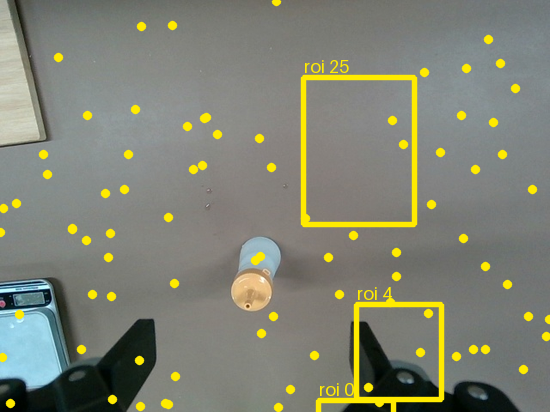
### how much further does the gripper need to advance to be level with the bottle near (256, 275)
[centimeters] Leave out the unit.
25.5

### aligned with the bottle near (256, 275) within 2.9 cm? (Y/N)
N

